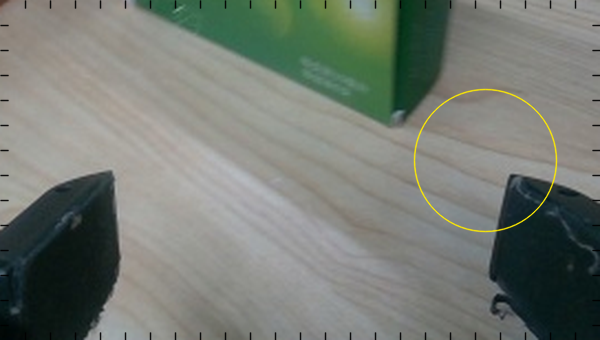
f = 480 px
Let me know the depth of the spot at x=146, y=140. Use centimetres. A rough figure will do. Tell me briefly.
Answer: About 16 cm.
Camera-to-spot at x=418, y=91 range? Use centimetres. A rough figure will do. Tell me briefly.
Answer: Roughly 15 cm from the viewpoint.
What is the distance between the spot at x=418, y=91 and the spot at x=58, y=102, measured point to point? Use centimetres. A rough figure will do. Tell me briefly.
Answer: I get 13 cm.
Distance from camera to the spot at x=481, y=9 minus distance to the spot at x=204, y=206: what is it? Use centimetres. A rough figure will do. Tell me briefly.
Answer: Just about 4 cm.
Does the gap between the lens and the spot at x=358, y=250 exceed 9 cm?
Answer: yes
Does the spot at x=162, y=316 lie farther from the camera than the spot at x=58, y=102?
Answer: no
